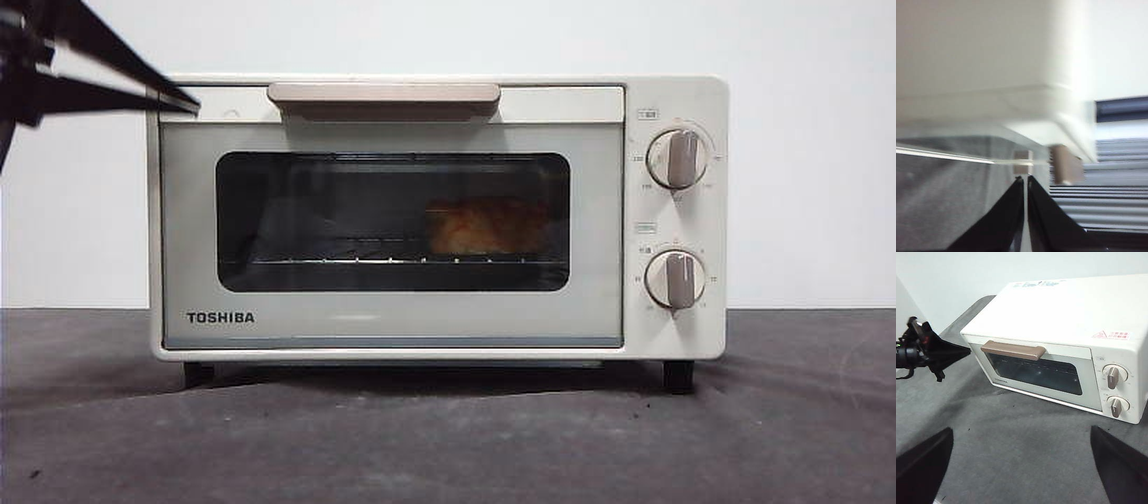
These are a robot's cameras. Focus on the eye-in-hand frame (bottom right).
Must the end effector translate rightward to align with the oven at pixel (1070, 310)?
yes

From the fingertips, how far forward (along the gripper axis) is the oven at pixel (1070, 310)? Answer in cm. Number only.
33.9

